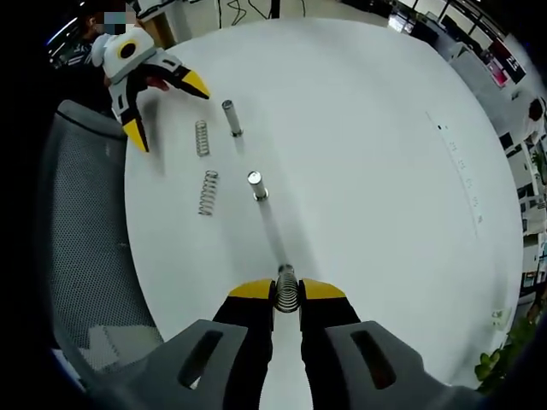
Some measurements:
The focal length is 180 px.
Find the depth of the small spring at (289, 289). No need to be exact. 110 millimeters
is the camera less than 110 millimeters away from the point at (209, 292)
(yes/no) No
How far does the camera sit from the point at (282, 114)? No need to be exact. 232 millimeters
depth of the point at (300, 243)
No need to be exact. 191 millimeters
